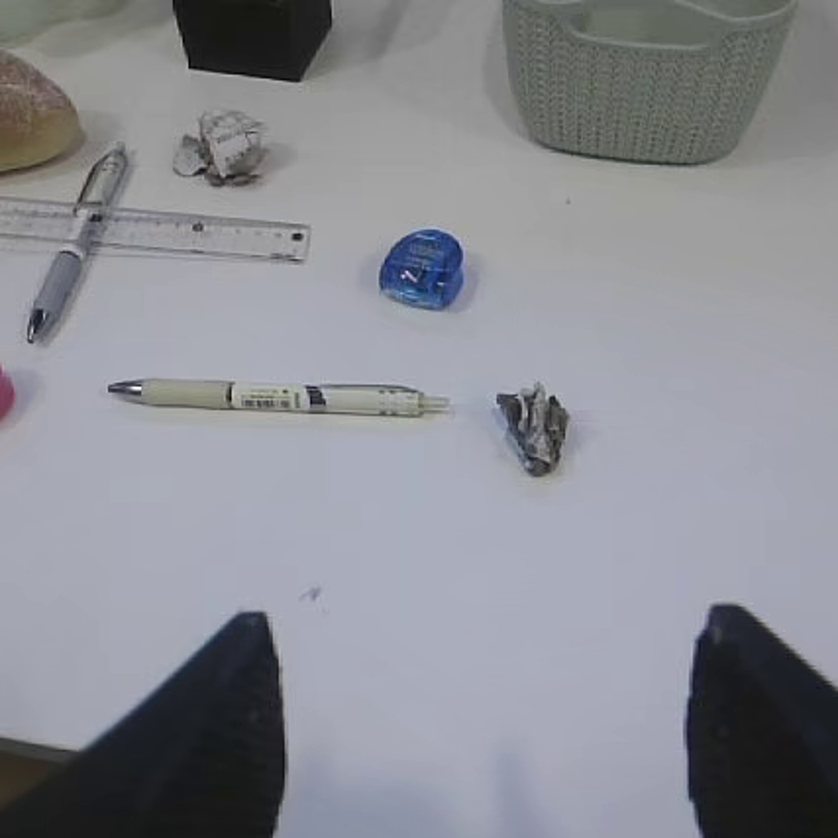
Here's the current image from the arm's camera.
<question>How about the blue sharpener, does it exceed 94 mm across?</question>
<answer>no</answer>
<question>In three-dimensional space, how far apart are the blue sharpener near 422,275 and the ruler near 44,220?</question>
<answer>204 mm</answer>
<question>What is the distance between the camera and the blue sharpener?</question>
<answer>456 mm</answer>
